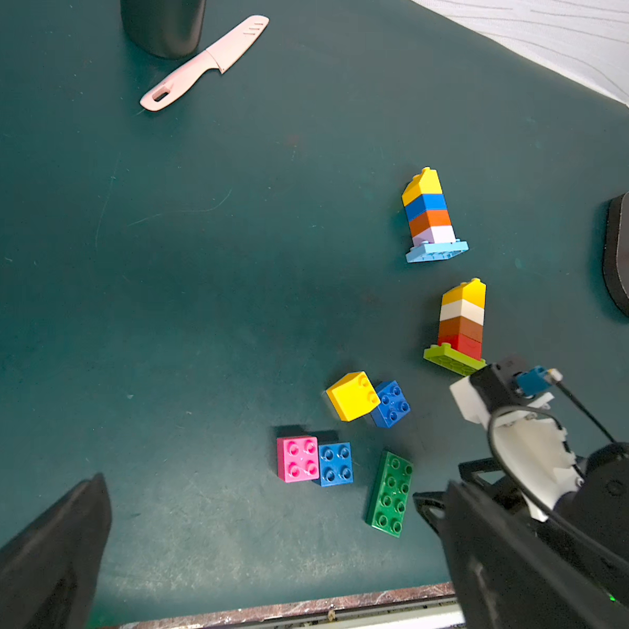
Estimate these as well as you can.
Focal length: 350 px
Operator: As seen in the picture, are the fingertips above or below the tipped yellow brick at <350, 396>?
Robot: Below.
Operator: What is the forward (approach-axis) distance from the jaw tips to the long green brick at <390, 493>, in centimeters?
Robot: About 15.7 centimeters.
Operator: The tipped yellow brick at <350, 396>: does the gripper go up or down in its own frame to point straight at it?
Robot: Down.
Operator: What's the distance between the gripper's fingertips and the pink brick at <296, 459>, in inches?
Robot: About 8.5 inches.
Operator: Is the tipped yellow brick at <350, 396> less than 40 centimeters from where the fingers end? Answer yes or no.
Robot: Yes.
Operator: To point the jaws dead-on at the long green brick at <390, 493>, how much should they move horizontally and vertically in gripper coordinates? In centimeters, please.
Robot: Right 10.6 centimeters, then down 20.7 centimeters.
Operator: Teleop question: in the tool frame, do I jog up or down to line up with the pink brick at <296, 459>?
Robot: Down.
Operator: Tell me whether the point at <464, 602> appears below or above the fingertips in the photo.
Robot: Below.
